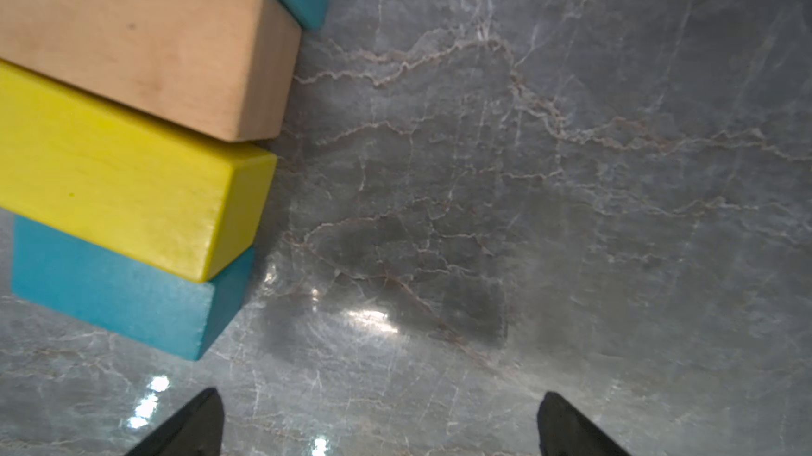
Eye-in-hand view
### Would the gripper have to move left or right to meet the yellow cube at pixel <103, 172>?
left

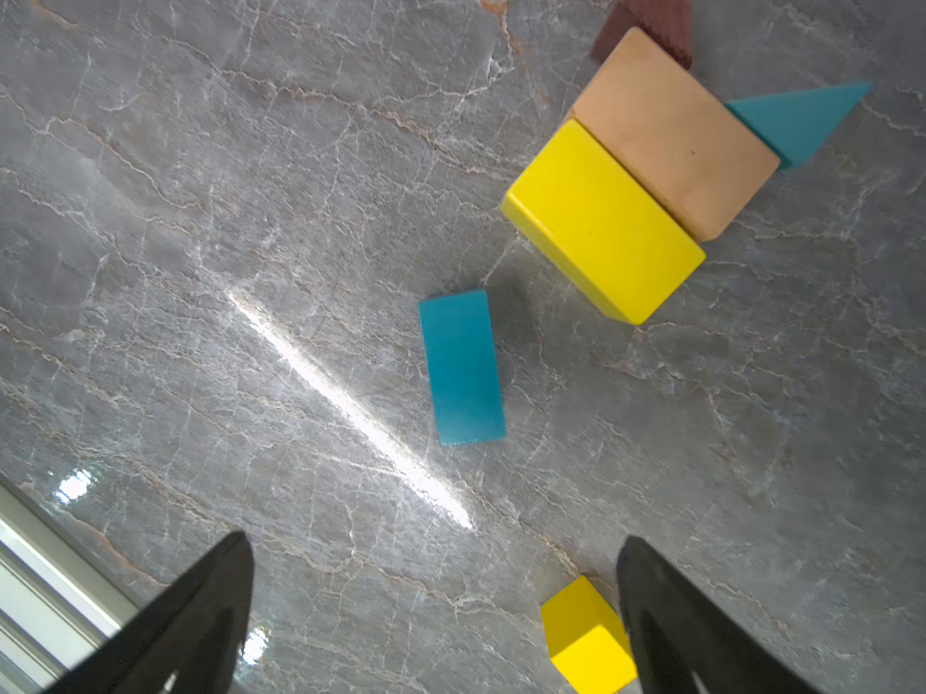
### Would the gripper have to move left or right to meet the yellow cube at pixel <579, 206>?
right

